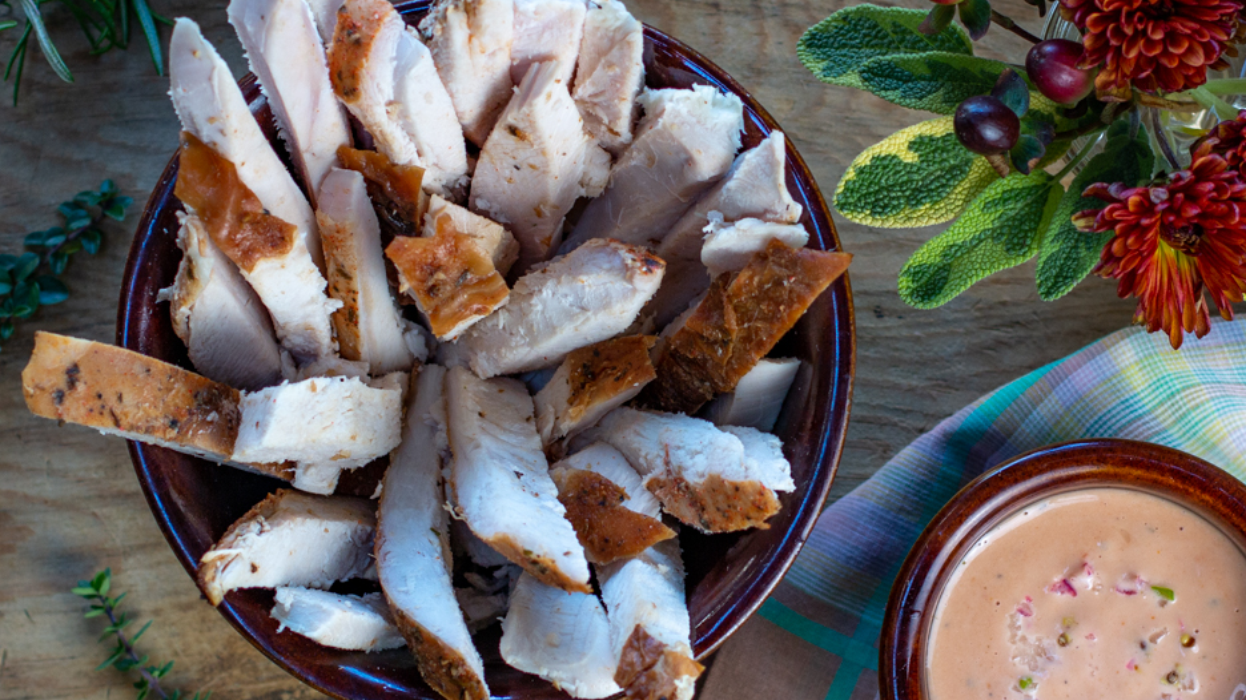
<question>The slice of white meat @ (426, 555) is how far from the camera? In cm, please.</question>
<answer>47.8 cm</answer>
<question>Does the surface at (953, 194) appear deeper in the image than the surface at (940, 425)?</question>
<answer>No</answer>
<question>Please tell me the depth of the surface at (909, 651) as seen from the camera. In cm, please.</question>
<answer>52.9 cm</answer>
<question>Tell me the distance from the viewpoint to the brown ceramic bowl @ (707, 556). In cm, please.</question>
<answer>50.6 cm</answer>
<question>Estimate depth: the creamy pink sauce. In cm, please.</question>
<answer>53.9 cm</answer>
